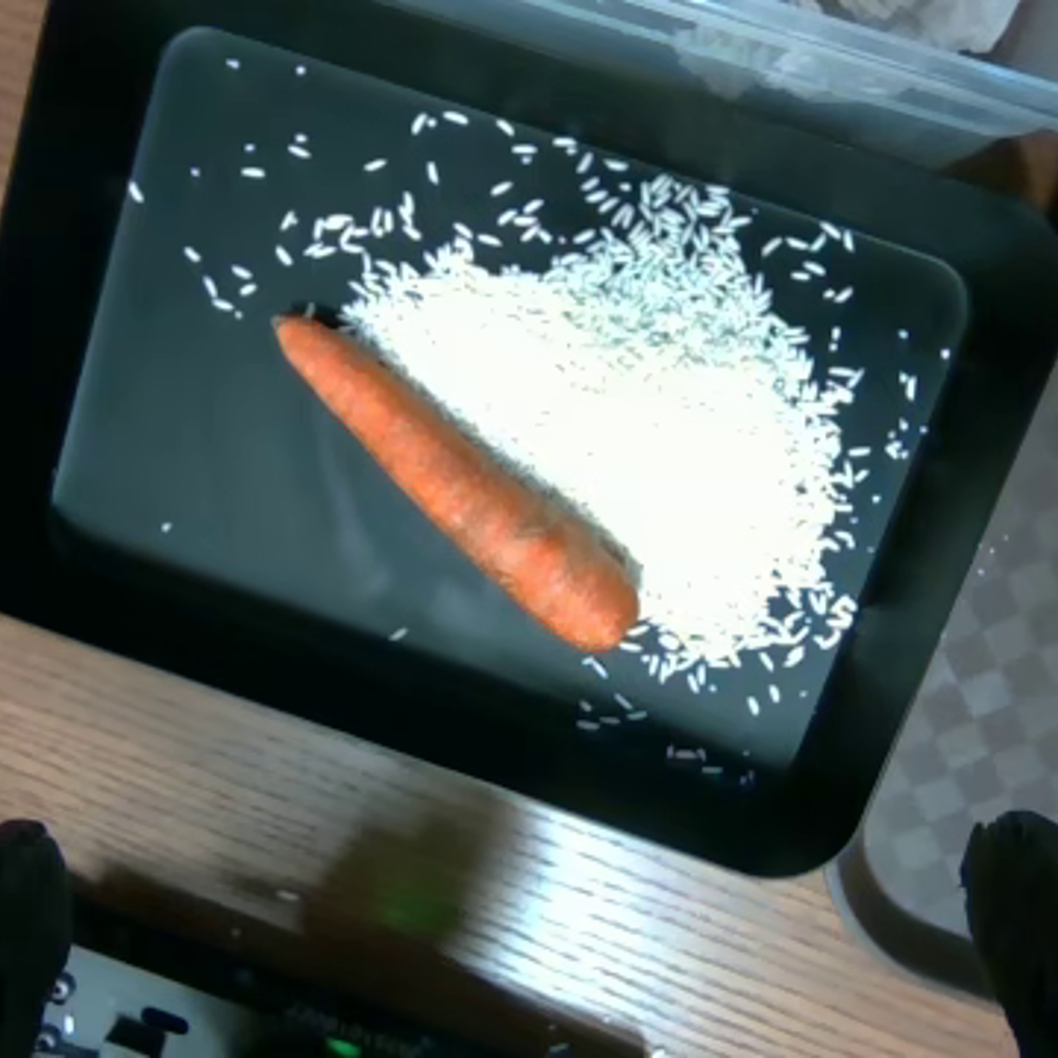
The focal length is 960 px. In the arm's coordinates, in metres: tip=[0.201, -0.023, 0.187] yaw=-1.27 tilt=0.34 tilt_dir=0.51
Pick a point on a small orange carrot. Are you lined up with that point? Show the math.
Small orange carrot: at (533, 545)
Spot straight below the gripper: (551, 575)
Error right in the picture ≈ -0.006 m
Error up in the picture ≈ 0.008 m
Picture right, in the arm's axes = (cos(yaw), sin(yaw)) = (cos(-1.27), sin(-1.27)) = (0.296, -0.955)
Picture up, in the arm's axes = (-sin(yaw), cos(yaw)) = (0.955, 0.296)
Move = error right · picture right + error up · picture up = -0.006 · (0.296, -0.955) + 0.008 · (0.955, 0.296) = (0.006, 0.008) m
Target = tip + move = (0.201, -0.023) + (0.006, 0.008) = (0.207, -0.015) m
Length of the move = √(0.006² + 0.008²) = 0.010 m
Lined up (within 0.02 m)? 0.010 < 0.02, so yes
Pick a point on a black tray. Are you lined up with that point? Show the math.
Black tray: at (139, 427)
Spot straight below the gripper: (551, 575)
Error right in the picture ≈ -0.130 m
Error up in the picture ≈ 0.039 m
Picture right, in the arm's axes = (cos(yaw), sin(yaw)) = (cos(-1.27), sin(-1.27)) = (0.296, -0.955)
Picture up, in the arm's axes = (-sin(yaw), cos(yaw)) = (0.955, 0.296)
Move = error right · picture right + error up · picture up = -0.130 · (0.296, -0.955) + 0.039 · (0.955, 0.296) = (-0.001, 0.136) m
Target = tip + move = (0.201, -0.023) + (-0.001, 0.136) = (0.200, 0.113) m
Length of the move = √((-0.001)² + 0.136²) = 0.136 m
Lined up (within 0.02 m)? 0.136 ≥ 0.02, so no
